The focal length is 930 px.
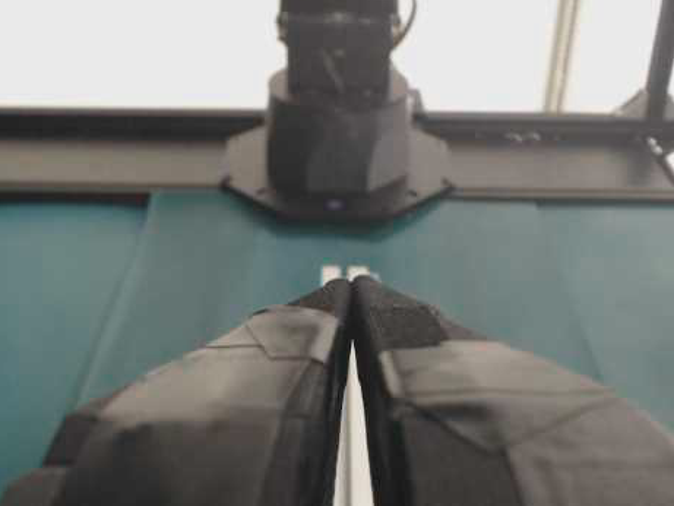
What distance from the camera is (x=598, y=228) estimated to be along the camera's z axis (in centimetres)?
66.2

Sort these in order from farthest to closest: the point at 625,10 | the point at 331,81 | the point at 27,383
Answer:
1. the point at 625,10
2. the point at 331,81
3. the point at 27,383

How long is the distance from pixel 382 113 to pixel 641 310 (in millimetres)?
215

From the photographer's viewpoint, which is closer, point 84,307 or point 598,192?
point 84,307

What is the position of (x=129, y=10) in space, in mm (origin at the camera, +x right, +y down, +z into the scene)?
(-304, -354, 1365)

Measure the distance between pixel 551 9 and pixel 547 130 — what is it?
2.130ft

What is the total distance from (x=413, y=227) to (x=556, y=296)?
0.398 feet

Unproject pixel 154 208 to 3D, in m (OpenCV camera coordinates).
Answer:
(-0.133, -0.032, 0.679)

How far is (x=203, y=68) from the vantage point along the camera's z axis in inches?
55.73

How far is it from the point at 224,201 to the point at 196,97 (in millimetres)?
787

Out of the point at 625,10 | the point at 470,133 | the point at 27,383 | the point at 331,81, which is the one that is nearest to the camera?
the point at 27,383

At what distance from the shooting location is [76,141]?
2.621ft

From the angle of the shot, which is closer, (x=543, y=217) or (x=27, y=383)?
(x=27, y=383)

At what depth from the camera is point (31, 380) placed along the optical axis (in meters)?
0.512

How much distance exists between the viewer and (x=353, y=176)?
66.0 cm

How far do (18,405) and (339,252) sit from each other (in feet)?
0.757

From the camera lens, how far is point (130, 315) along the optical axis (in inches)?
22.07

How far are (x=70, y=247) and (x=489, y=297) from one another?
0.285 meters

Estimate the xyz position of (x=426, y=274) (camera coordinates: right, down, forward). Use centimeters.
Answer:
(5.8, 1.4, 60.3)

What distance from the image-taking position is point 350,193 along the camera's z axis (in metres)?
0.668

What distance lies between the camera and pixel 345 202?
2.195ft

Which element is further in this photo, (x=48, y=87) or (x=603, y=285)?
(x=48, y=87)

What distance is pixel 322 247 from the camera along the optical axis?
632mm
